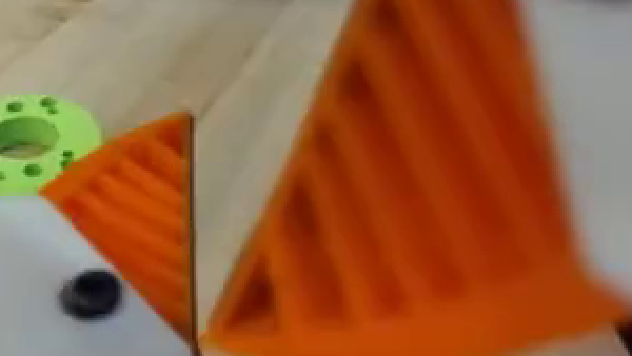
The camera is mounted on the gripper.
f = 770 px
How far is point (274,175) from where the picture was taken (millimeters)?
441 mm
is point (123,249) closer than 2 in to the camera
Nope
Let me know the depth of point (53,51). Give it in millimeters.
503 mm
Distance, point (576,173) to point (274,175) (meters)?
0.366 m
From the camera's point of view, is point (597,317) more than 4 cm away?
Yep
